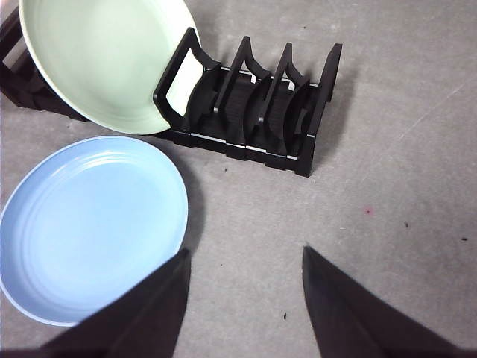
Question: What left-right shift would put the TCP in line with the spot at (90, 224)?
Answer: The left/right displacement of the spot at (90, 224) relative to the tool tip is 16.5 centimeters left.

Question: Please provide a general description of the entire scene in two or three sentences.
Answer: A black slotted rack stands on a speckled, greyish-brown surface, with a pale green plate set in it towards the upper left. A light blue plate lies flat on the surface at the left. Two dark, blurred gripper fingers extend into view from the bottom edge.

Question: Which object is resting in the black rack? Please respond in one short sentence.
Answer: A pale green plate is resting in the black rack.

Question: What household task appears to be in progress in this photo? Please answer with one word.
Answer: Racking

